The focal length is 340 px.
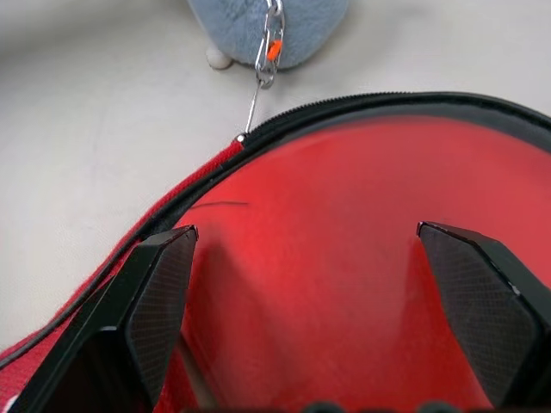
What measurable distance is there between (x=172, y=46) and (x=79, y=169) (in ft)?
0.262

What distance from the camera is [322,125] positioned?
132 millimetres

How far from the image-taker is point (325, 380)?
90 mm

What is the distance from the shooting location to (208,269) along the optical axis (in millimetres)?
106

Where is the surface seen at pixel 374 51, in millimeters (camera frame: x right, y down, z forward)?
(52, -79, 170)

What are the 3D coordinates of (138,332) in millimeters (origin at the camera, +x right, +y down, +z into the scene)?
(-25, 24, 63)

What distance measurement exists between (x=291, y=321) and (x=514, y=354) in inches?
2.08

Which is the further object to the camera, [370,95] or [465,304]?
[370,95]

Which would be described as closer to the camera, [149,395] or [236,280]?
[149,395]

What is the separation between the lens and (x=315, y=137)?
0.127 metres

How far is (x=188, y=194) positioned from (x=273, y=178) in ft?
0.104

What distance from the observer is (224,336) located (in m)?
0.097

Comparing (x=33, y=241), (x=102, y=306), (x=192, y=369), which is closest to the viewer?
(x=102, y=306)

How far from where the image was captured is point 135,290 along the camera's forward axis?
0.066 meters

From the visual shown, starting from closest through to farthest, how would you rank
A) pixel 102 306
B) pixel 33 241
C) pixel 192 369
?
pixel 102 306 < pixel 192 369 < pixel 33 241

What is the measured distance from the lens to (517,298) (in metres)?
0.063

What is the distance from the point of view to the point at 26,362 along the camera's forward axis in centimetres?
10.3

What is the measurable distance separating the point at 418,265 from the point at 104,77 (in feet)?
0.558

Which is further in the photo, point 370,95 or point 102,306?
point 370,95

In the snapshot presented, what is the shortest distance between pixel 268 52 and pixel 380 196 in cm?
8.0

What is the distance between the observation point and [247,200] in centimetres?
11.4

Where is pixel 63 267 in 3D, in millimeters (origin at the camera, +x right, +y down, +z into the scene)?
(-79, 23, 127)

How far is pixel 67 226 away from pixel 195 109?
74 mm
